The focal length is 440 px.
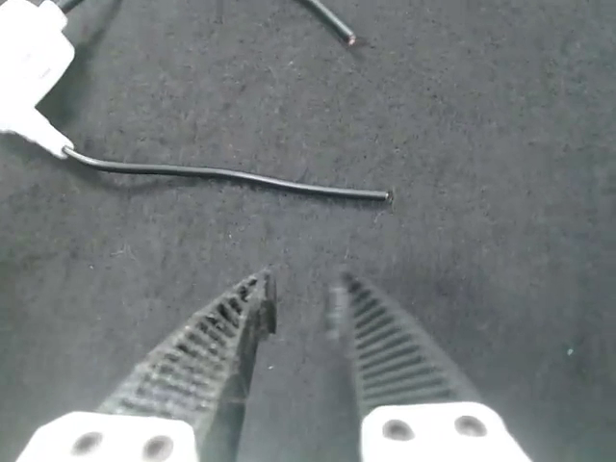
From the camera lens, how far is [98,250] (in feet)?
0.552

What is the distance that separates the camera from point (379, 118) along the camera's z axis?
0.177 metres

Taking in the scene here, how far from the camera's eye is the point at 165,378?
8.8 cm

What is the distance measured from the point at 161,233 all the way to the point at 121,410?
95mm

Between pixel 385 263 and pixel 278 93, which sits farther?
pixel 278 93

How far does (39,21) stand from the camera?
0.601 feet

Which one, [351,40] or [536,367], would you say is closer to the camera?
[536,367]

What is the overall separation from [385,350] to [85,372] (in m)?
0.114

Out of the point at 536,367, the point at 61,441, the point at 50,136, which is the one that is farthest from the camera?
the point at 50,136

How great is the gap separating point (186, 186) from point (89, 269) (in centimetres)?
4.8

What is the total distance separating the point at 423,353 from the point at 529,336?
75 millimetres

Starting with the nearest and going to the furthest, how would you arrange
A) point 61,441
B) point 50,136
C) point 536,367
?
point 61,441
point 536,367
point 50,136

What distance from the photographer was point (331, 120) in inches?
7.03

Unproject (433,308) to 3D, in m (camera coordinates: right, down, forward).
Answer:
(0.046, 0.029, 0.153)

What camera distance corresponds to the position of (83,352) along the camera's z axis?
0.157 m

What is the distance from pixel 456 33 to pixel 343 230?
10.1cm

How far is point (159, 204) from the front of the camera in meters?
0.172

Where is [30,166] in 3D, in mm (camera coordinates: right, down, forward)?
(-113, -24, 182)

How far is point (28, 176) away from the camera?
180mm

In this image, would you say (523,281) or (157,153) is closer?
(523,281)

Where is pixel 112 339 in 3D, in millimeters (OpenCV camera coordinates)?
(-68, 41, 158)

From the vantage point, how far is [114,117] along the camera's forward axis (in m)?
0.186

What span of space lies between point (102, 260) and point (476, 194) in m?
0.144
